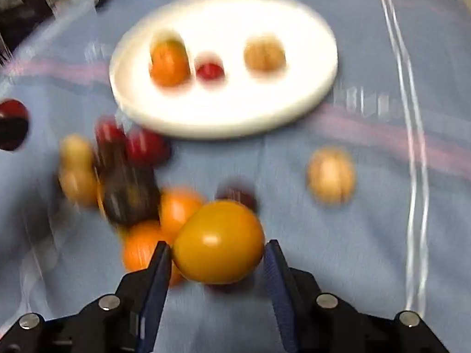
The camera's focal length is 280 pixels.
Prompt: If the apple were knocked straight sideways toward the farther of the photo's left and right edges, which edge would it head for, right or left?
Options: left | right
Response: right

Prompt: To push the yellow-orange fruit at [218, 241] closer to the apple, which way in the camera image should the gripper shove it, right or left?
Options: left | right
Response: left

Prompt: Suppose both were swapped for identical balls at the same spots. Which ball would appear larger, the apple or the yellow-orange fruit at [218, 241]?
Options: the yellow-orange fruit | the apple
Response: the yellow-orange fruit

